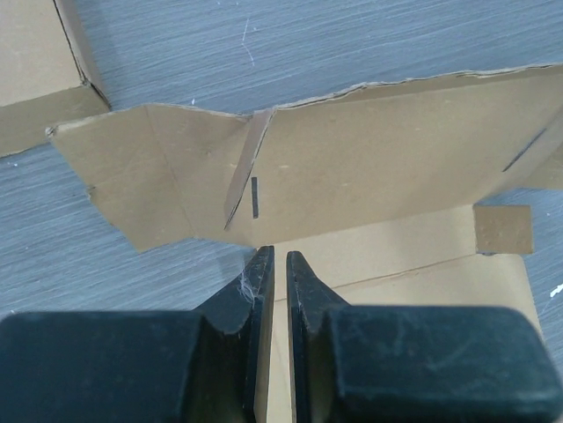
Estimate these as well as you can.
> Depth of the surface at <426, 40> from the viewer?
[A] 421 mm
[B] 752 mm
A
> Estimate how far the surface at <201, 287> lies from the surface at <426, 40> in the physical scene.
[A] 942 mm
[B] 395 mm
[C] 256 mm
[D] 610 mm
B
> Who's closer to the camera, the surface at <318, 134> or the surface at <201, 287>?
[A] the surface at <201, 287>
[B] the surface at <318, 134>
B
